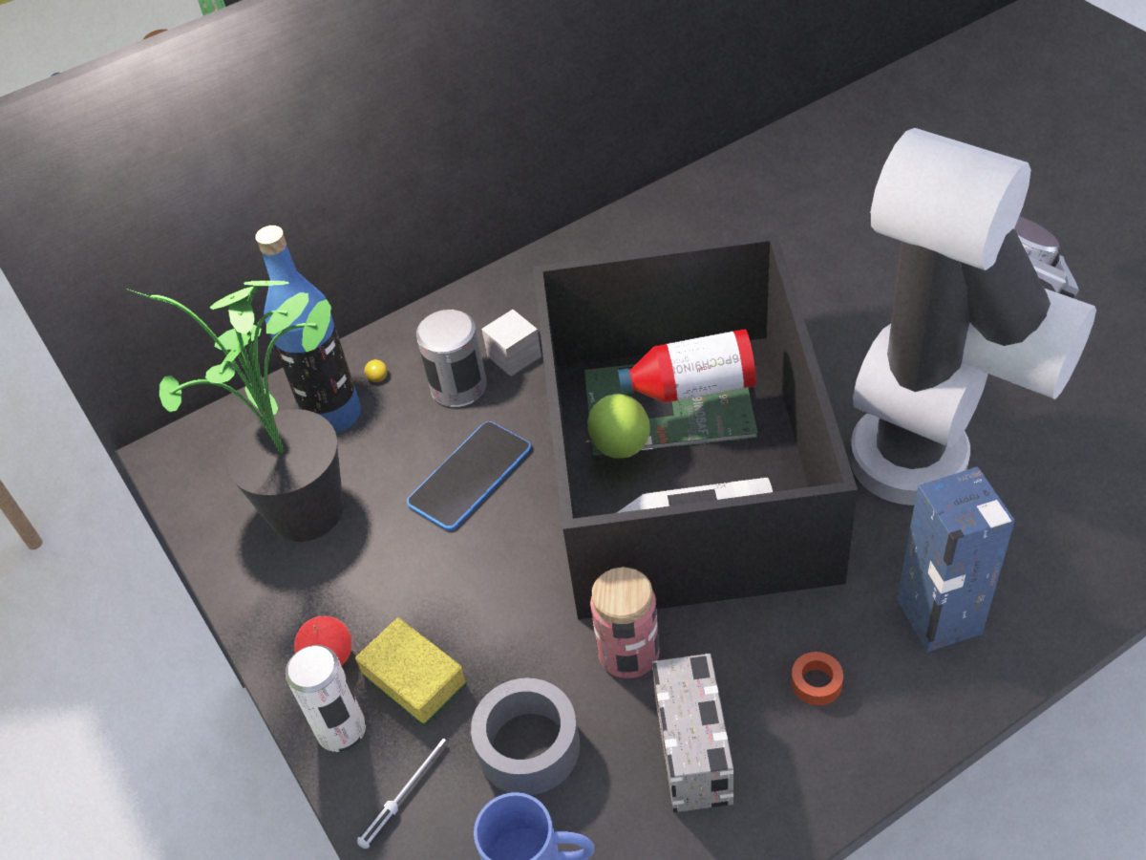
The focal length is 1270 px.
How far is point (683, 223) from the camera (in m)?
1.829
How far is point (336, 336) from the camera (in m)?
1.544
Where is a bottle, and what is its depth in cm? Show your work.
Pixel: (692, 368)
Edge pixels: (620, 382), (753, 357)
Size in the image = sqrt((753 - 620)^2 + (382 - 357)^2) = 135 px
Physical size ≈ 15.8 cm
Distance = focal length * physical size / size in the image = 1270 * 15.8 / 135 = 148.6 cm
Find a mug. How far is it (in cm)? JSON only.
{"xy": [523, 831], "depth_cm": 124.9}
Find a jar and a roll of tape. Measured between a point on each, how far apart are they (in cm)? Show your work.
Jar: pixel (625, 622), depth ≈ 126.9 cm
Roll of tape: pixel (820, 664), depth ≈ 133.1 cm
Offset across the image ≈ 21.5 cm
Depth offset = 133.1 - 126.9 = 6.2 cm
Distance = sqrt(offset across the image^2 + depth offset^2) = sqrt(21.5^2 + 6.2^2) = 22.4 cm
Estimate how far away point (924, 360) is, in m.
1.322
